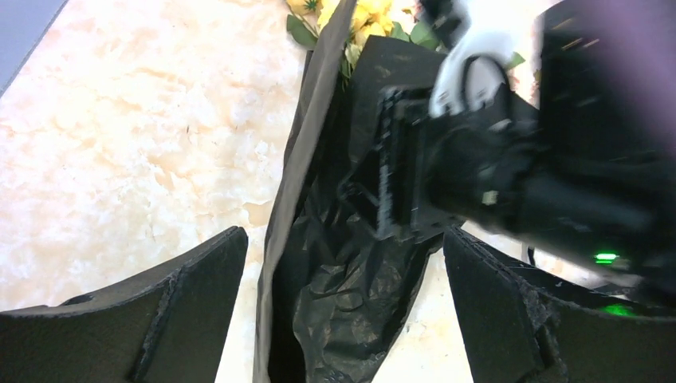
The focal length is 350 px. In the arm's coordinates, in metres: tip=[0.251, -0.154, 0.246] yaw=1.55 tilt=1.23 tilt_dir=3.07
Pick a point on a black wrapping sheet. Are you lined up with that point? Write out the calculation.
Black wrapping sheet: at (339, 282)
Going straight down, the gripper lands at: (318, 281)
Offset right in the image ≈ 0.020 m
Offset up in the image ≈ 0.000 m
Image right, in the arm's axes = (cos(yaw), sin(yaw)) = (cos(1.55), sin(1.55)) = (0.021, 1.000)
Image up, in the arm's axes = (-sin(yaw), cos(yaw)) = (-1.000, 0.021)
Move = offset right · image right + offset up · image up = 0.020 · (0.021, 1.000) + 0.000 · (-1.000, 0.021) = (0.000, 0.020) m
New position = tip + move = (0.251, -0.154) + (0.000, 0.020) = (0.251, -0.134) m
Distance to move = √(0.000² + 0.020²) = 0.02000 m
Lined up (within 0.02 m)? 0.02000 ≥ 0.02, so no
